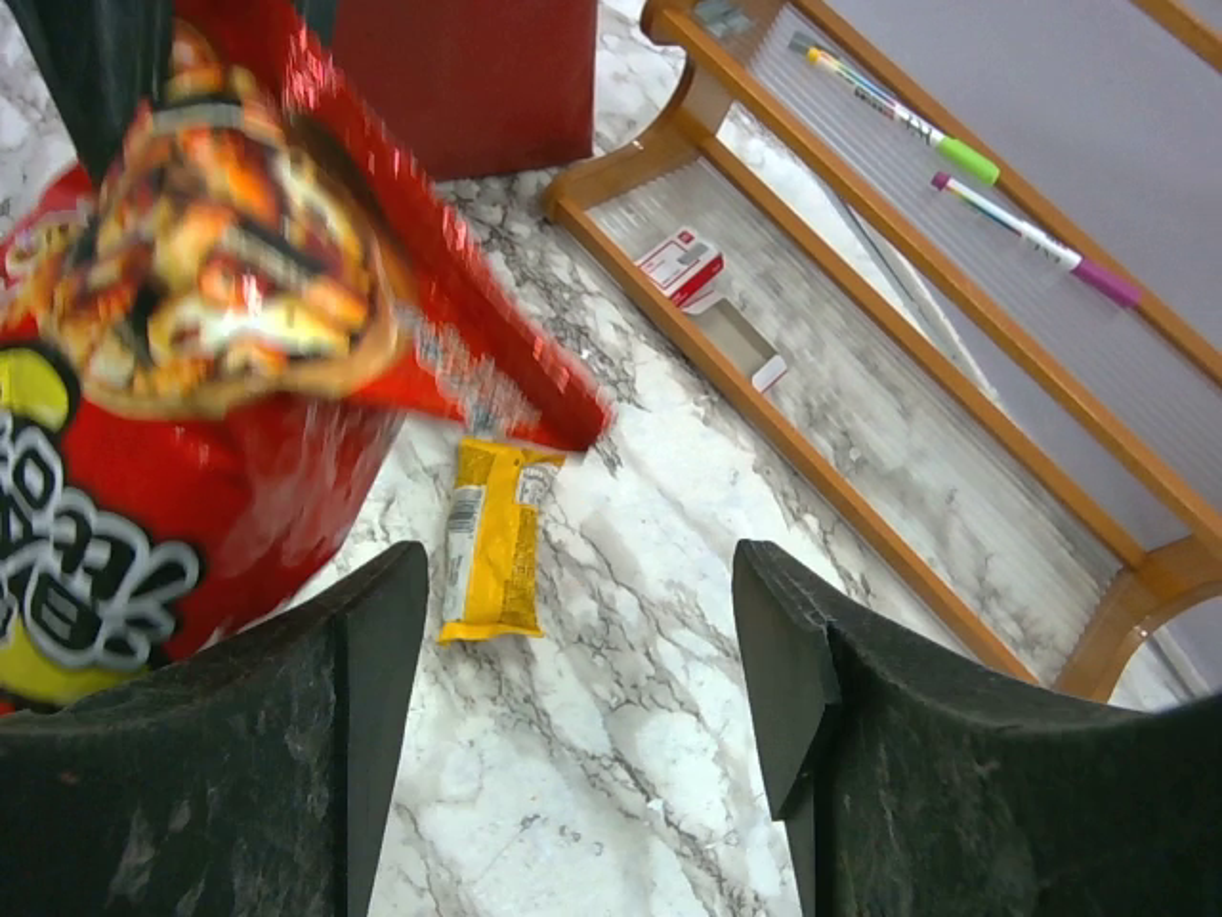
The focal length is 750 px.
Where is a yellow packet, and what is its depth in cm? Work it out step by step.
Pixel: (503, 482)
Edges: (447, 539), (534, 550)
Size in pixels = √((534 − 447)² + (550 − 539)²) = 88 px
Real size ≈ 4.6 cm
Depth = focal length × real size / size in pixels = 750 × 4.6 / 88 = 39.2 cm
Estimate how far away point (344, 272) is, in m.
0.09
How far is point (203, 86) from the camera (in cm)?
9.7
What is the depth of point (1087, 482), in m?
0.56
